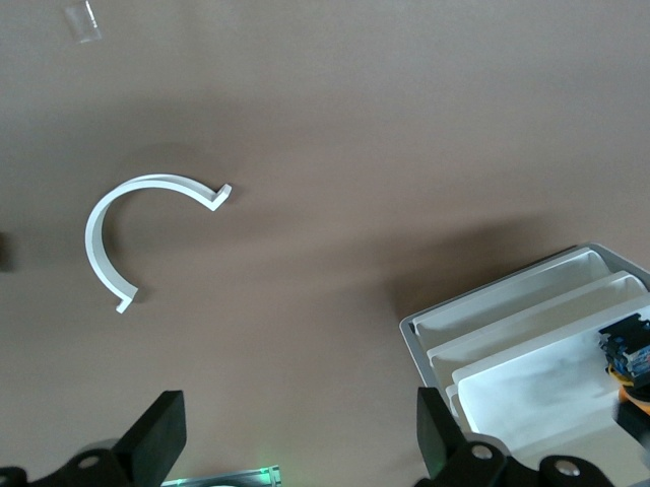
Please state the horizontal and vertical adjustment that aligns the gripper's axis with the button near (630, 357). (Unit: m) 0.311 metres right, then 0.067 metres down
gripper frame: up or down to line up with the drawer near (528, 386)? down
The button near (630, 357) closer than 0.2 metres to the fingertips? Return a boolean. false
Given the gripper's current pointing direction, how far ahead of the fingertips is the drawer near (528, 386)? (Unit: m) 0.240 metres
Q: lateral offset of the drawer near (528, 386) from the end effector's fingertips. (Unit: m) 0.221 metres right
